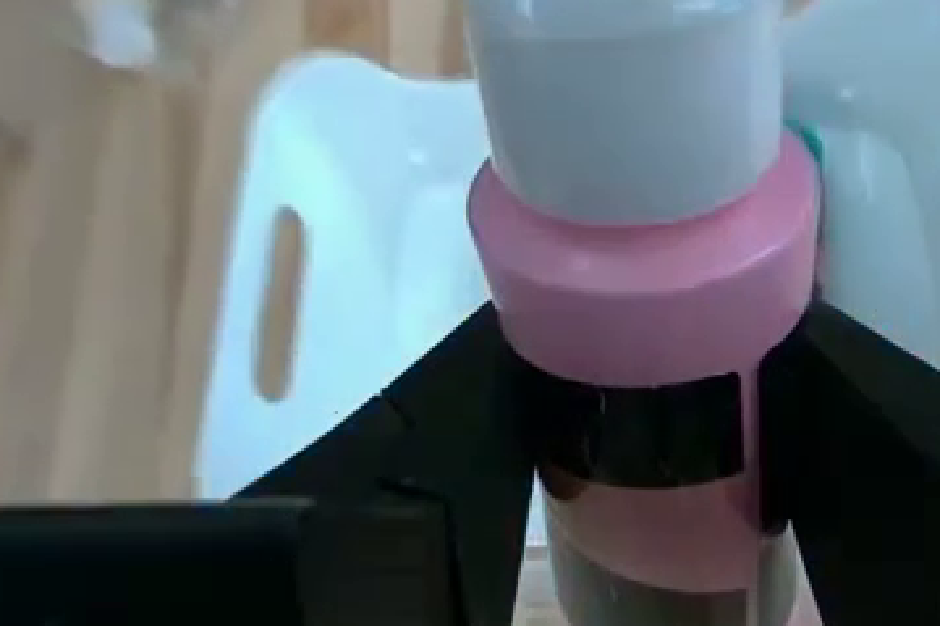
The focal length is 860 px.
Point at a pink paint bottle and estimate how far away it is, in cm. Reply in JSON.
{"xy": [645, 189], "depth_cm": 7.3}
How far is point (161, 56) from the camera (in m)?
0.39
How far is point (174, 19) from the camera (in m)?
0.38
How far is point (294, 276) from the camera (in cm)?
26.2
